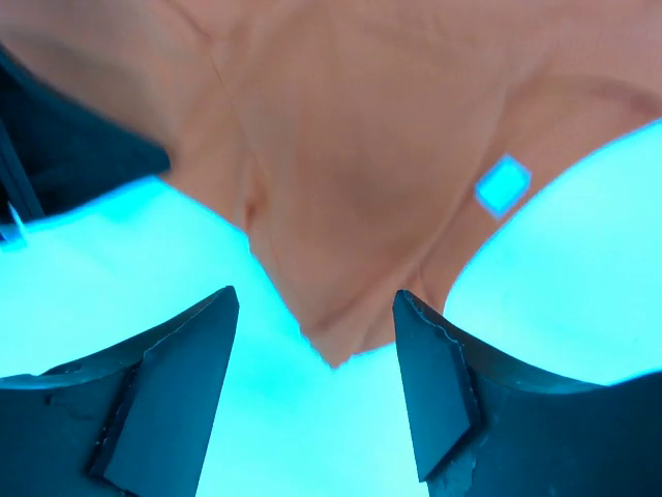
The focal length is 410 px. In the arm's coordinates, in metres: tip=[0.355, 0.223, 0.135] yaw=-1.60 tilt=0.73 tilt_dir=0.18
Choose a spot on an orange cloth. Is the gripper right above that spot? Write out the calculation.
Orange cloth: at (338, 126)
Spot straight below the gripper: (355, 248)
Offset right in the picture ≈ -0.011 m
Offset up in the picture ≈ 0.076 m
Picture right, in the arm's axes = (cos(yaw), sin(yaw)) = (cos(-1.60), sin(-1.60)) = (-0.029, -1.000)
Picture up, in the arm's axes = (-sin(yaw), cos(yaw)) = (1.000, -0.029)
Move = offset right × picture right + offset up × picture up = -0.011 × (-0.029, -1.000) + 0.076 × (1.000, -0.029) = (0.076, 0.009) m
New position = tip + move = (0.355, 0.223) + (0.076, 0.009) = (0.431, 0.232) m
Distance to move = √(0.076² + 0.009²) = 0.077 m
Lined up (within 0.02 m)? 0.077 ≥ 0.02, so no
